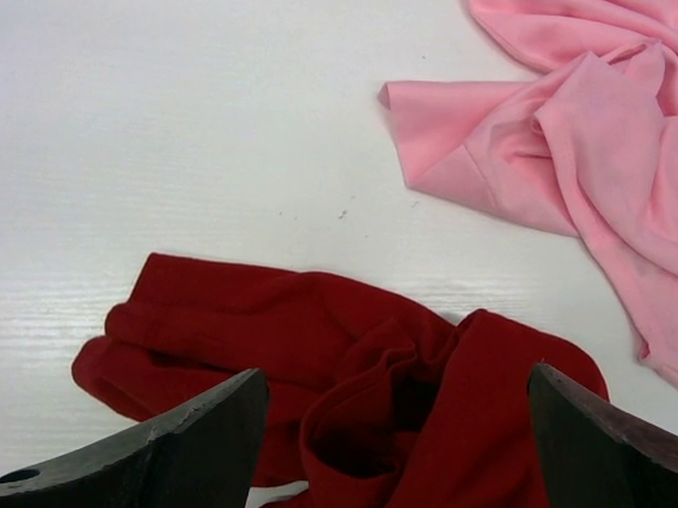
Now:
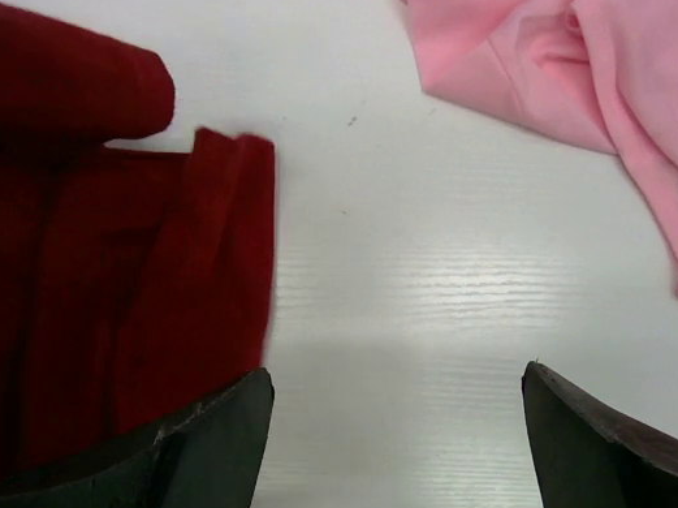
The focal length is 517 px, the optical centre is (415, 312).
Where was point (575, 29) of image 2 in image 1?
[539, 131]
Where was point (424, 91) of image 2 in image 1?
[407, 187]
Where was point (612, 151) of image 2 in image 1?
[575, 234]
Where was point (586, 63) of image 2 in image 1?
[549, 158]
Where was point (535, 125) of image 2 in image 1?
[507, 215]
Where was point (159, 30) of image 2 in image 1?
[166, 137]
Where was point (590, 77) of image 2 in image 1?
[553, 171]
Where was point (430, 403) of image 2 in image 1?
hidden
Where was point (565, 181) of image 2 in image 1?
[535, 262]
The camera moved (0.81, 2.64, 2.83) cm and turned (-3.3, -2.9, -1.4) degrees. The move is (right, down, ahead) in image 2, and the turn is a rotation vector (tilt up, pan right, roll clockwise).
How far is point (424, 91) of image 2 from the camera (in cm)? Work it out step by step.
Same point in image 1: (407, 187)
Lens distortion: small
With the camera's turn undone = (407, 187) rotated by (3.3, 2.9, 1.4) degrees = (437, 155)
Parallax in y = 155 − 91 = 64 px
Pixels from centre = 155 − 312 = -157 px
Depth = (focal length × move down − pixels from centre × move ahead) / parallax = (517 × 2.64 − (-157) × 2.83) / 64 = (1364.88 − (-444.31)) / 64 = 1809.19 / 64 = 28.3 cm
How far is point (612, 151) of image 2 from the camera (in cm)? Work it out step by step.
Same point in image 1: (575, 234)
Lens distortion: small
With the camera's turn undone = (575, 234) rotated by (3.3, 2.9, 1.4) degrees = (608, 206)
Parallax in y = 206 − 151 = 55 px
Pixels from centre = 206 − 312 = -106 px
Depth = (focal length × move down − pixels from centre × move ahead) / parallax = (517 × 2.64 − (-106) × 2.83) / 55 = (1364.88 − (-299.98)) / 55 = 1664.86 / 55 = 30.3 cm
